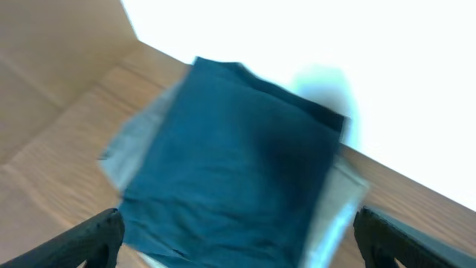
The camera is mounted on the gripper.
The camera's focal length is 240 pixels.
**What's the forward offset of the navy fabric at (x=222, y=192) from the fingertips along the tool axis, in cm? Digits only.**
19.6

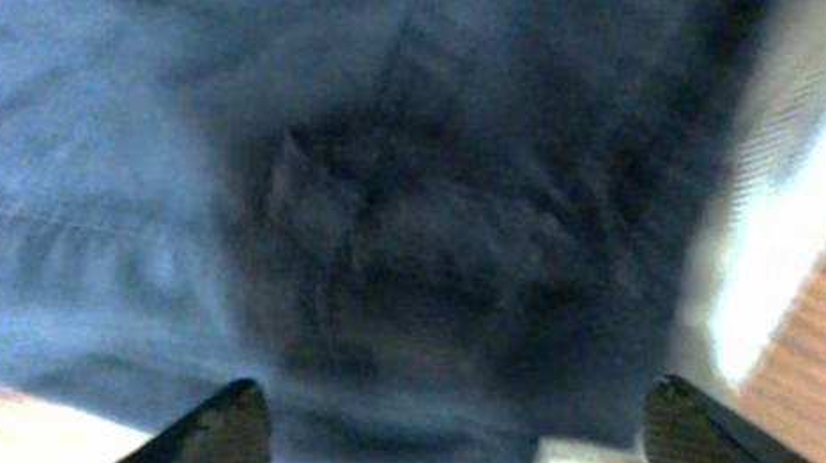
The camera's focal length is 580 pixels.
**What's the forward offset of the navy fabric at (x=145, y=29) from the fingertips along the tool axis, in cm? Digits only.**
7.6

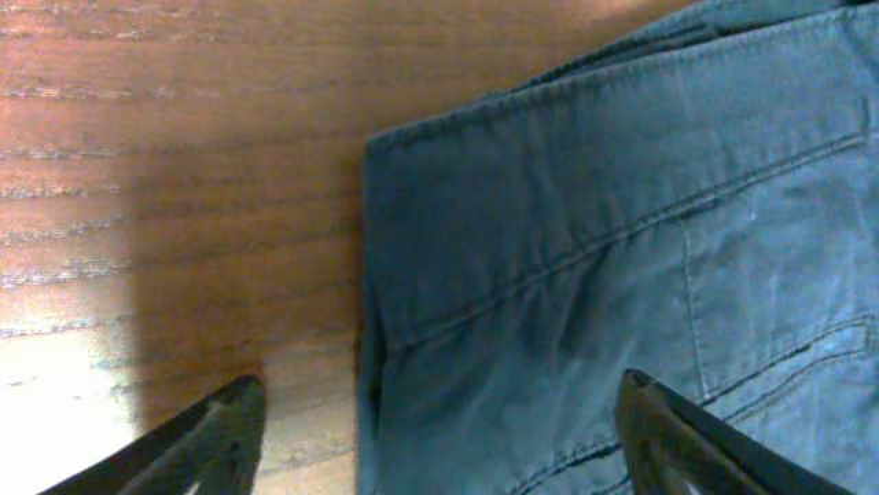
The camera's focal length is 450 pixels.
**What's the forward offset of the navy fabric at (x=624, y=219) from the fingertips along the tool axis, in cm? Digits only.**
5.6

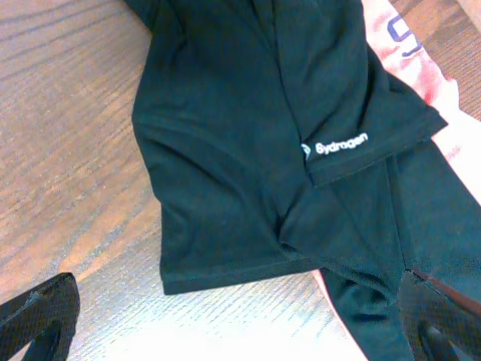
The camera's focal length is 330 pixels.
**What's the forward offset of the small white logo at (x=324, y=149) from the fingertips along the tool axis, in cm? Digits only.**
21.4

